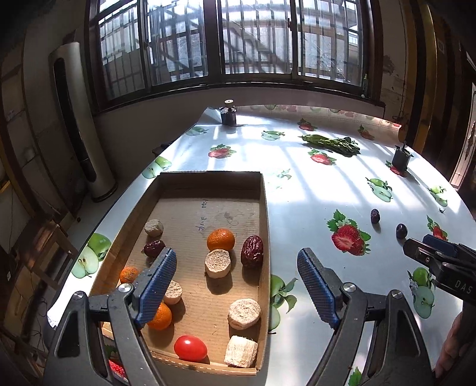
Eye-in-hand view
Q1. Report x, y, z in inches for the wrinkled red date, relative to the camera, with axes x forward, y left, z up.
A1. 8.2, -0.7, -2.4

